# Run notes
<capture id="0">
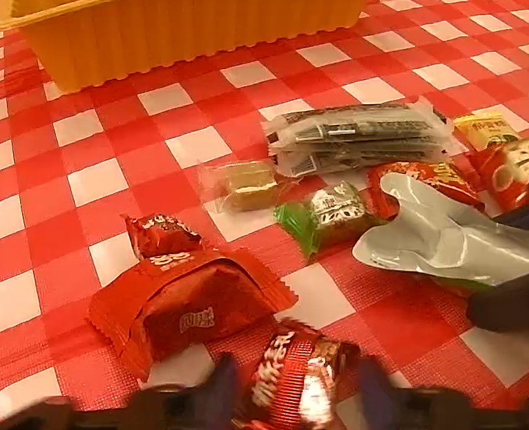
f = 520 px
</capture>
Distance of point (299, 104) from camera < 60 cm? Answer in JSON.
{"answer": true}
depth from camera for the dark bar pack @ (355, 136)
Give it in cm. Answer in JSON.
{"answer_cm": 22.6}
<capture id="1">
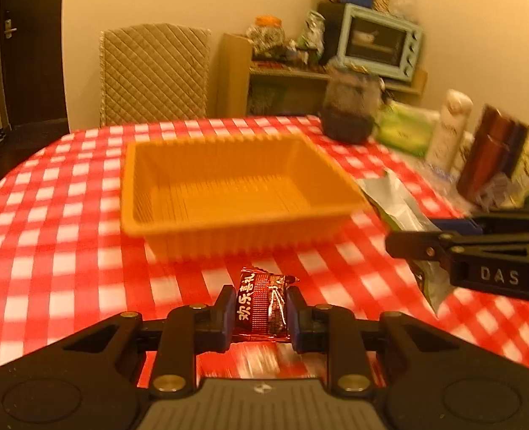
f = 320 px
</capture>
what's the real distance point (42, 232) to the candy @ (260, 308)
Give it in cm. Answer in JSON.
{"answer_cm": 33.2}
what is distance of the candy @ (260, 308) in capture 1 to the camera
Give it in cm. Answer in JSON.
{"answer_cm": 13.7}
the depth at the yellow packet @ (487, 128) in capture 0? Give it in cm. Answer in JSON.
{"answer_cm": 24.7}
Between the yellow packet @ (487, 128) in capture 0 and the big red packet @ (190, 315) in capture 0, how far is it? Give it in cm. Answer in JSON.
{"answer_cm": 17.9}
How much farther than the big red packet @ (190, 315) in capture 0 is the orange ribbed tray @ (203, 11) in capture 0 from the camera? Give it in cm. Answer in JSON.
{"answer_cm": 13.1}
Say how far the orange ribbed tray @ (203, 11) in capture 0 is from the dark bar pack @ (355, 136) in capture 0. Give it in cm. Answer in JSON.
{"answer_cm": 13.7}
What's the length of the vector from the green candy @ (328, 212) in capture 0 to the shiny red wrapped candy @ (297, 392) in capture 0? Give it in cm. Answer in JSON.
{"answer_cm": 8.5}
